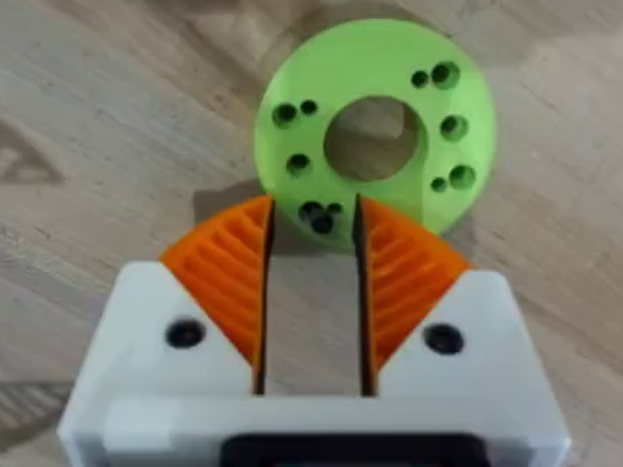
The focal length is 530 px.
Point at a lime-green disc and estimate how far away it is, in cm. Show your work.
Pixel: (373, 58)
Edges: (255, 150), (492, 110)
Apparent span = √((492 - 255)² + (150 - 110)²) = 240 px
True span ≈ 9.0 cm
Distance = focal length · true span / apparent span = 530 · 9.0 / 240 = 19.9 cm
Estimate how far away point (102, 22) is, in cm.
19.7
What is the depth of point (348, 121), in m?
0.21
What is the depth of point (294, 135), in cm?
19.4
